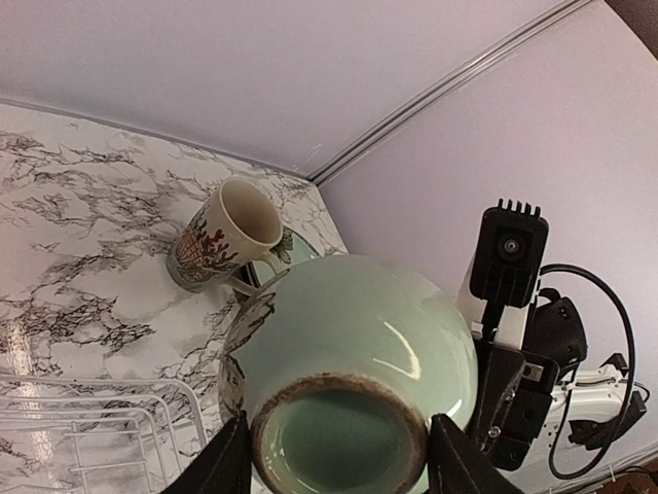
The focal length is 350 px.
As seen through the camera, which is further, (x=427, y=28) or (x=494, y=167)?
(x=494, y=167)

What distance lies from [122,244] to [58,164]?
0.453 ft

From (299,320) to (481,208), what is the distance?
28.29 inches

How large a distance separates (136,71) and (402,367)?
51.4 centimetres

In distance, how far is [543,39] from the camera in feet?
2.085

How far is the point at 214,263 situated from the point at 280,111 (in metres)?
0.387

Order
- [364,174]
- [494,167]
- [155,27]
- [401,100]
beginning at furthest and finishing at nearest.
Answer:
[364,174]
[401,100]
[494,167]
[155,27]

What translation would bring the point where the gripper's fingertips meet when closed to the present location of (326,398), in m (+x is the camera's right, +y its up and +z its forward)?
(-0.004, 0.010, 0.004)

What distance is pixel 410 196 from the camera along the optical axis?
0.820 metres

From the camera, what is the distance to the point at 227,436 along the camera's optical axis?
0.246ft

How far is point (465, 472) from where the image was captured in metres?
0.061

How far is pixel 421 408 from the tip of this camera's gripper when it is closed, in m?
0.026

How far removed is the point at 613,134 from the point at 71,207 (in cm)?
97.7

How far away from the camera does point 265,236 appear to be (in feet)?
1.313

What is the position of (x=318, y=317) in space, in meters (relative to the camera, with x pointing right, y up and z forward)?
(-0.006, -0.021, 0.112)

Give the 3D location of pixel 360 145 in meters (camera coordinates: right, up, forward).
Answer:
(0.064, 0.278, 0.865)

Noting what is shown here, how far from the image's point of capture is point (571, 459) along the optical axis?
52.1 cm

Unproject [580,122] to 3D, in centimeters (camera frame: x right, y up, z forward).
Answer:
(54.8, 29.2, 60.6)

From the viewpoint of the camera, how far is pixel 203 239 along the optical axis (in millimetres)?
360

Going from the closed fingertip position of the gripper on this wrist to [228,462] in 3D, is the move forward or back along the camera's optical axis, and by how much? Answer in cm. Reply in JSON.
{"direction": "back", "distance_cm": 2.4}

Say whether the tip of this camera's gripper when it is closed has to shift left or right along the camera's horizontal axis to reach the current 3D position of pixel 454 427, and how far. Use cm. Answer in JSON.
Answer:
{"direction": "right", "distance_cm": 3.0}

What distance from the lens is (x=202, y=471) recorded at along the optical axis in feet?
0.204

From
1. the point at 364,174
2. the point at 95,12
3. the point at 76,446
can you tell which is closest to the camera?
the point at 76,446

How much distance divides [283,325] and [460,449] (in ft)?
0.227

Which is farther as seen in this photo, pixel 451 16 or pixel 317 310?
pixel 451 16

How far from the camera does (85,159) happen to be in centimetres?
36.6

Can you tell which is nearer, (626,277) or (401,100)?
(626,277)
